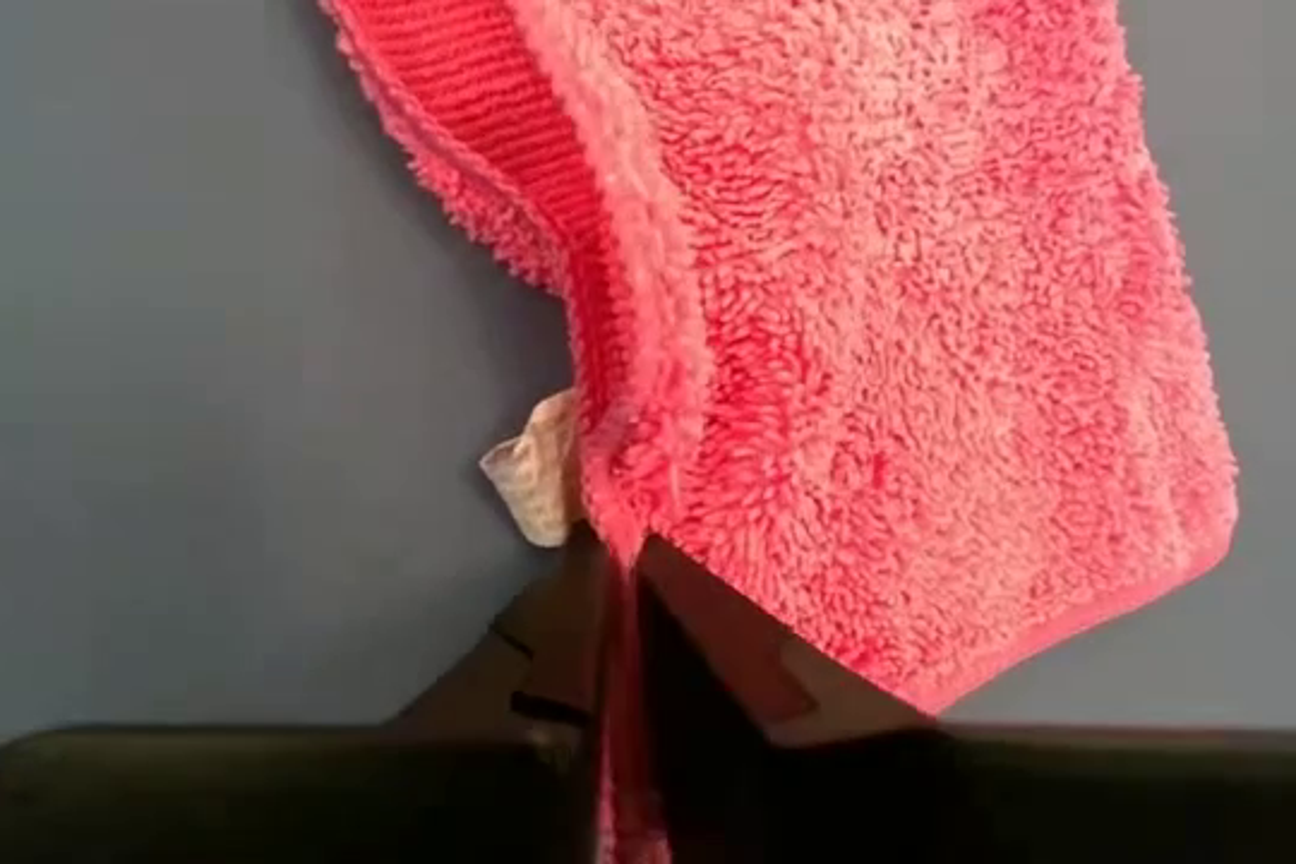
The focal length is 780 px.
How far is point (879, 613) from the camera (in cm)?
12.4
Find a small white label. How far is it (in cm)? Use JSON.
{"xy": [534, 490], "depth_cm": 10.6}
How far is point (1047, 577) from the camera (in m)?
0.14
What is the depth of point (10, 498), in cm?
9.1
